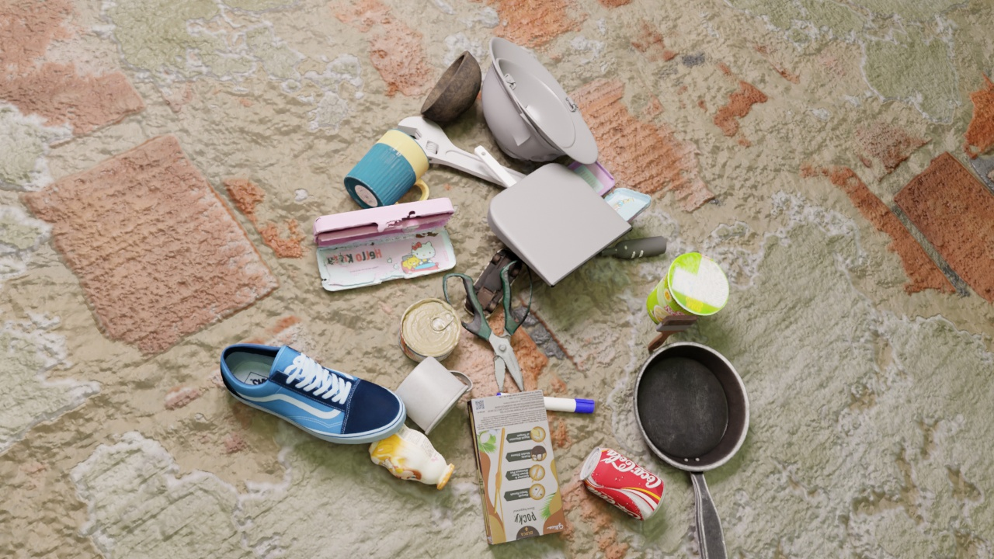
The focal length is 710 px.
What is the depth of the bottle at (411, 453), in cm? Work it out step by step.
Opposite edges: (372, 443), (443, 487)
Real size: about 10.9 cm
Apparent size = sqrt((443 - 372)^2 + (487 - 443)^2) = 84 px
Distance from the camera = focal length * real size / apparent size = 710 * 10.9 / 84 = 92.1 cm
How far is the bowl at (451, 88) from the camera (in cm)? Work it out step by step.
Opposite edges: (473, 56), (426, 119)
Real size: about 12.5 cm
Apparent size = sqrt((473 - 426)^2 + (119 - 56)^2) = 79 px
Distance from the camera = focal length * real size / apparent size = 710 * 12.5 / 79 = 112.3 cm
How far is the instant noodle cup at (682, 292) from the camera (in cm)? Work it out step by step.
Opposite edges: (647, 298), (728, 298)
Real size: about 12.5 cm
Apparent size = 728 - 647 = 81 px
Distance from the camera = focal length * real size / apparent size = 710 * 12.5 / 81 = 109.6 cm
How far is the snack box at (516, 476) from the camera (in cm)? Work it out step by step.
Opposite edges: (502, 393), (528, 538)
Real size: about 19.7 cm
Apparent size = sqrt((528 - 502)^2 + (538 - 393)^2) = 147 px
Distance from the camera = focal length * real size / apparent size = 710 * 19.7 / 147 = 95.1 cm
